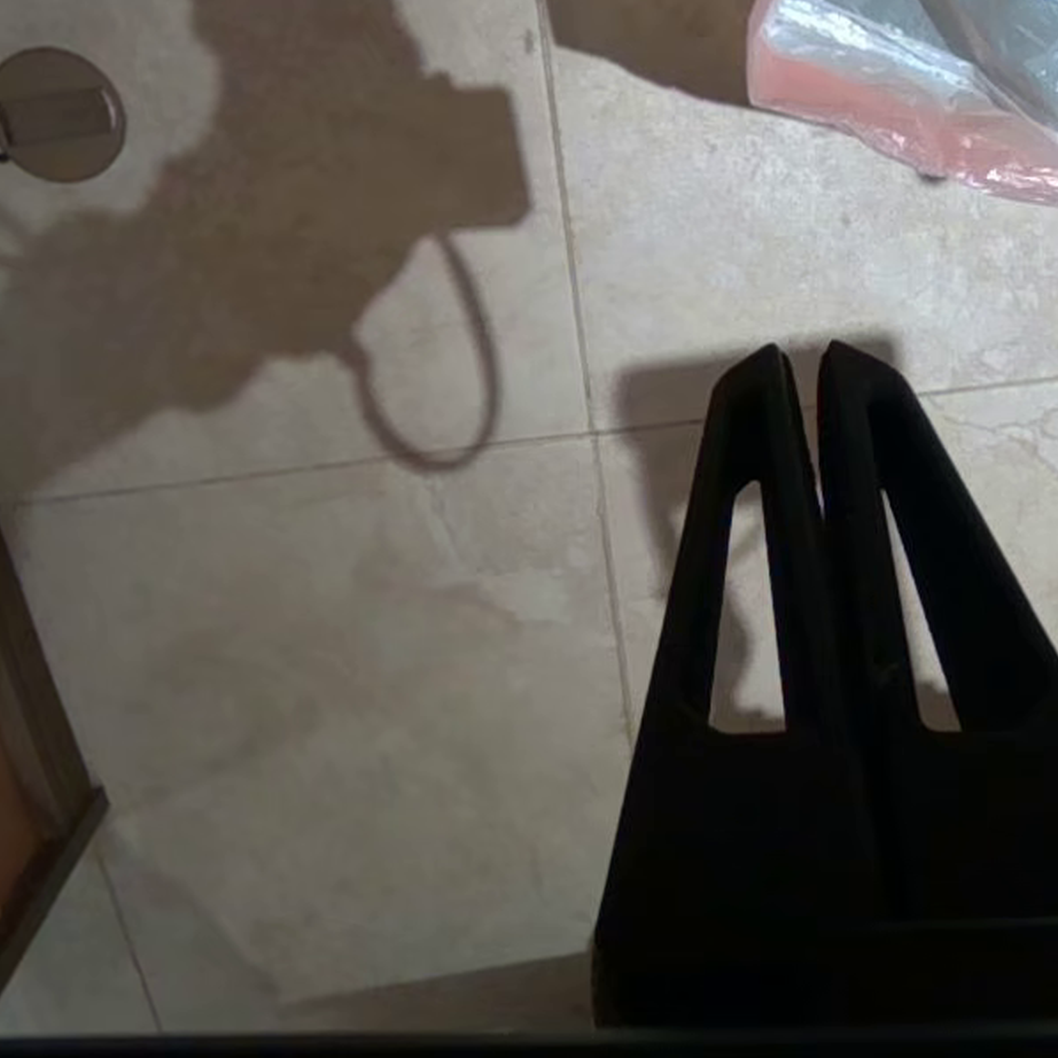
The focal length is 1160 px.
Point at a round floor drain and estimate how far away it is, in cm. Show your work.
Position in the image: (52, 114)
Edges: (54, 48), (54, 183)
Span in pixels = 183 − 48 = 135 px
Actual span ≈ 6.0 cm
Depth = focal length × actual span / span in pixels = 1160 × 6.0 / 135 = 51.6 cm
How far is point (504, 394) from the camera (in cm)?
58.7
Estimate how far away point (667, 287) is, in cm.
57.7
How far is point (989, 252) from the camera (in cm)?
58.7
